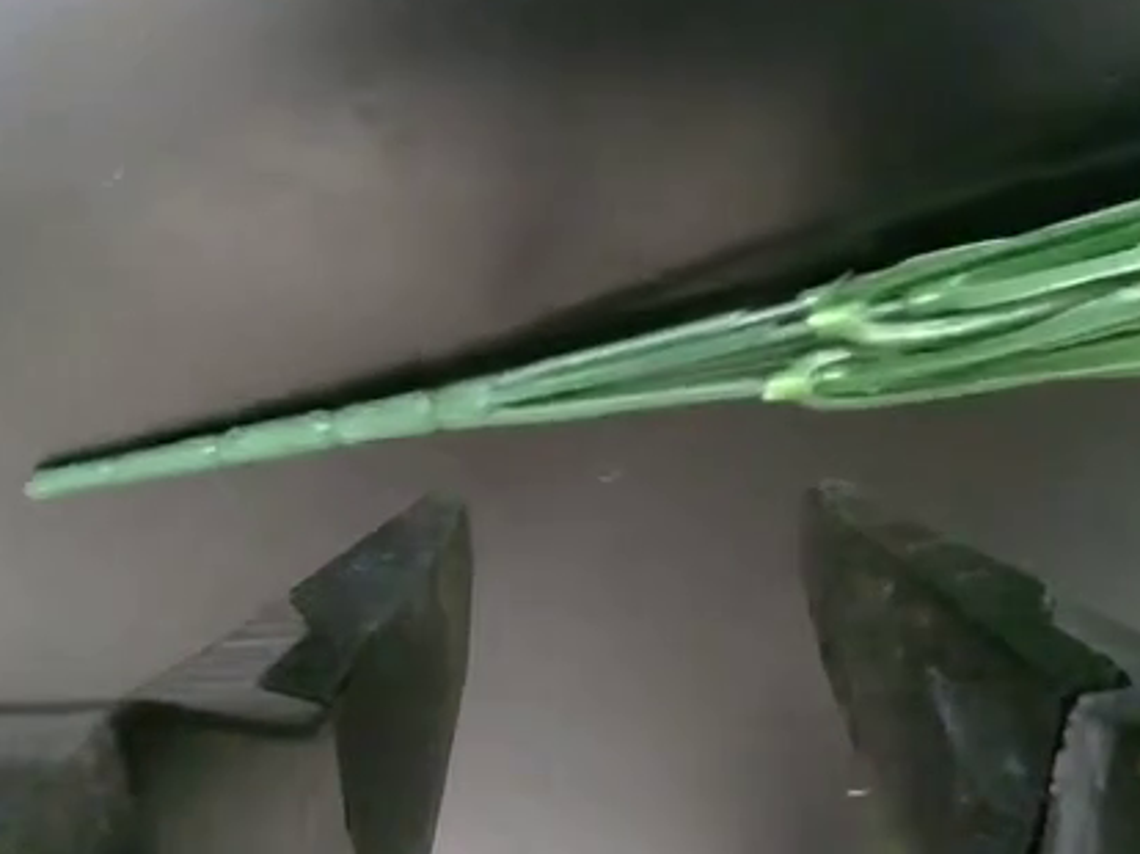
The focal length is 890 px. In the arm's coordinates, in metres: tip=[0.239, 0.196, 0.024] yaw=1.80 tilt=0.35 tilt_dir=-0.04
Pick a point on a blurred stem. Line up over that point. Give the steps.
Blurred stem: at (786, 384)
Spot straight below the gripper: (660, 387)
Offset right in the image ≈ 0.018 m
Offset up in the image ≈ 0.005 m
Image right, in the arm's axes = (cos(yaw), sin(yaw)) = (cos(1.80), sin(1.80)) = (-0.227, 0.974)
Image up, in the arm's axes = (-sin(yaw), cos(yaw)) = (-0.974, -0.227)
Move = offset right · image right + offset up · image up = 0.018 · (-0.227, 0.974) + 0.005 · (-0.974, -0.227) = (-0.009, 0.016) m
Target = tip + move = (0.239, 0.196) + (-0.009, 0.016) = (0.230, 0.212) m
Length of the move = √((-0.009)² + 0.016²) = 0.018 m
Lined up to begin with (within 0.02 m)? 0.018 < 0.02, so yes
